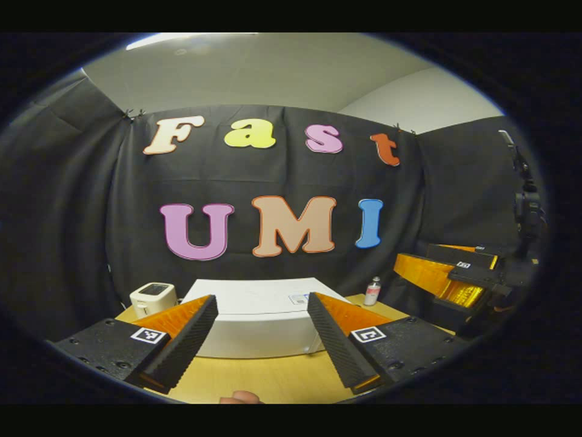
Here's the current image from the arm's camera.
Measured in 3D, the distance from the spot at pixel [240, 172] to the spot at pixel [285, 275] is 52.2 cm.
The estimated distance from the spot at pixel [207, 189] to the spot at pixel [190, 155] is 18.9 cm.
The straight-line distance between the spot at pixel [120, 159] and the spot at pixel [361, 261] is 128.2 cm.
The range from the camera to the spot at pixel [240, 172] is 74.8 cm.
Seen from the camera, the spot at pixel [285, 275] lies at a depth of 78.7 cm.
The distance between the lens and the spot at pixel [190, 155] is 69.1 cm.
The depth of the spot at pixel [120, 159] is 58.7 cm.
